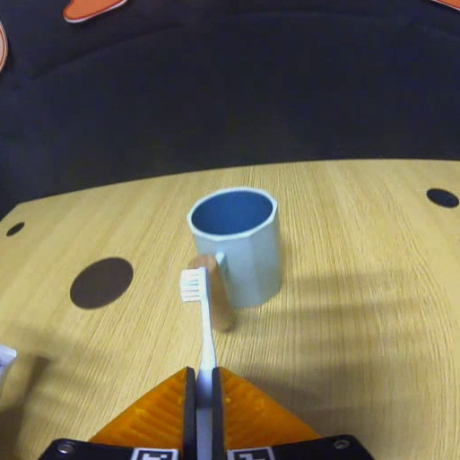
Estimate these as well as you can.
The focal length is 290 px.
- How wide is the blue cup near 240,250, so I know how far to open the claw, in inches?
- Something like 2.8 in.
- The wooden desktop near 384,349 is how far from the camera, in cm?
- 19.5 cm, roughly.
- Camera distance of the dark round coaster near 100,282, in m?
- The depth is 0.359 m.
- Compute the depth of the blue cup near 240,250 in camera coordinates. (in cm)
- 23.3 cm from the camera.
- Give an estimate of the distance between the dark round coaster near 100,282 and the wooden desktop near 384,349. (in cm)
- My estimate is 33.3 cm.
